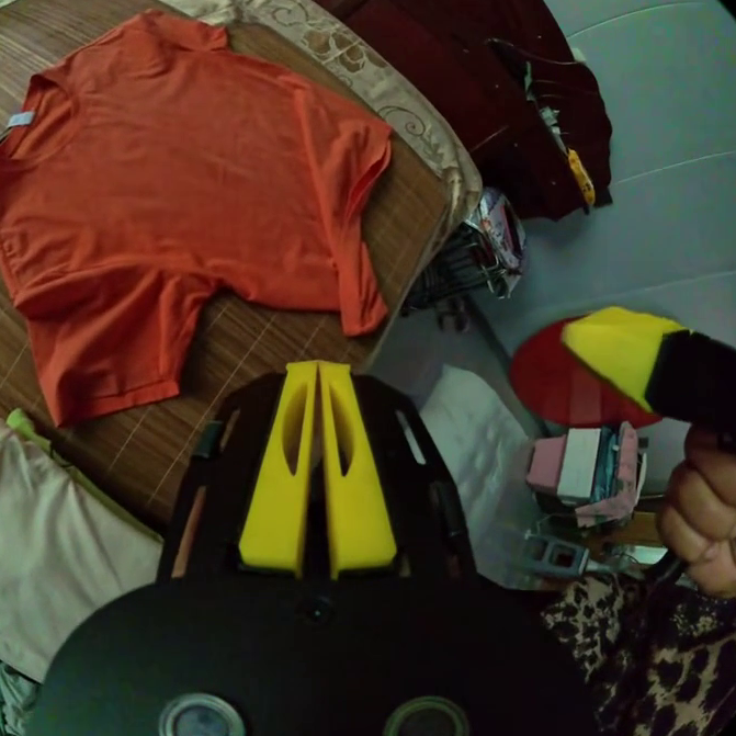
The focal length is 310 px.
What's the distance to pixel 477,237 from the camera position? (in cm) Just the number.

132.9

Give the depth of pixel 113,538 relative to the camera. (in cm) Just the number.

31.3

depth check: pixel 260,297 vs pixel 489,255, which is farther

pixel 489,255

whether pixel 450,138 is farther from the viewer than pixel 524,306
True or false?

false

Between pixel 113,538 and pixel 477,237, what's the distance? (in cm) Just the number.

159.7

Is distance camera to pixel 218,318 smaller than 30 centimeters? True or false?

false

